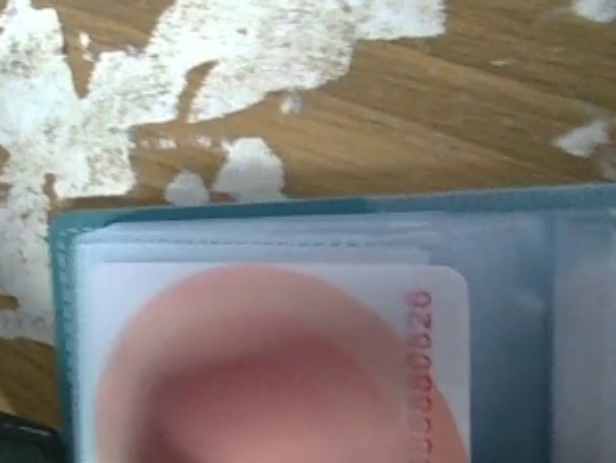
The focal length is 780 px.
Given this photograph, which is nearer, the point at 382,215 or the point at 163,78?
the point at 382,215

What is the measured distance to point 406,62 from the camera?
0.107 m

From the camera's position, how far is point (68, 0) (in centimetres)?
13.1

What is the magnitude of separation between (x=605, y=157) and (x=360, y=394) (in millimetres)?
41

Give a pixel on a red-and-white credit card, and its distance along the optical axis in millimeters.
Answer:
[271, 444], 97 millimeters

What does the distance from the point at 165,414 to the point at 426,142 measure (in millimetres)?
51

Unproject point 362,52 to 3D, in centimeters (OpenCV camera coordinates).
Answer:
(0.7, -2.5, 10.9)

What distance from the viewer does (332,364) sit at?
94 mm

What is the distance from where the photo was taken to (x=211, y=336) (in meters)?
0.100

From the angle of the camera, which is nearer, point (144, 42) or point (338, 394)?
point (338, 394)

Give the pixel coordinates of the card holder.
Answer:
[291, 209]

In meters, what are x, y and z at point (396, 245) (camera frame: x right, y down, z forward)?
(0.010, 0.002, 0.093)

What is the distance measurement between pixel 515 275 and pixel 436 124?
0.95 inches

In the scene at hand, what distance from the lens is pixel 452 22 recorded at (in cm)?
10.4

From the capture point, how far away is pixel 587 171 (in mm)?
98

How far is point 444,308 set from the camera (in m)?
0.090

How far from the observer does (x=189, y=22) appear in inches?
4.77

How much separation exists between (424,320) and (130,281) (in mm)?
41
